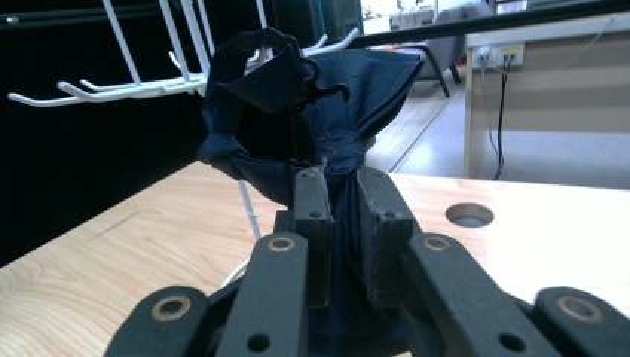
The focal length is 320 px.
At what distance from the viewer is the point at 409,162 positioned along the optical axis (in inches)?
78.47

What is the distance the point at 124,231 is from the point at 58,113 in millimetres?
745

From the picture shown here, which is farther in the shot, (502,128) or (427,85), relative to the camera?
(427,85)

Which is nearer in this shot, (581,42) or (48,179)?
(48,179)

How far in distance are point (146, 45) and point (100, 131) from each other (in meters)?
0.38

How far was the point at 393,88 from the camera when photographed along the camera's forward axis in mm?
127

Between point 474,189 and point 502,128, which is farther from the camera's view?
point 502,128

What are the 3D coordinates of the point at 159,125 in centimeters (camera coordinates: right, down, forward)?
(-60.8, -20.6, 126.6)

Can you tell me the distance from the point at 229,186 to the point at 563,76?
1.26 metres

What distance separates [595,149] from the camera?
1.67 meters

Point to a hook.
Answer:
(43, 103)

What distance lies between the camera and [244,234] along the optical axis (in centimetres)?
40.6

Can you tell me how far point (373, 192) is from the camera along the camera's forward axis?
0.288ft

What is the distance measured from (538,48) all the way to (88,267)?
142.5cm

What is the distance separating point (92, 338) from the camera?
299mm

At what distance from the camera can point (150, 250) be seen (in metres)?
0.41

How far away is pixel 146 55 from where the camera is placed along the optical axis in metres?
1.21

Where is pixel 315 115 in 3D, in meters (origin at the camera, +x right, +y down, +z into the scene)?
(0.001, -0.025, 0.128)
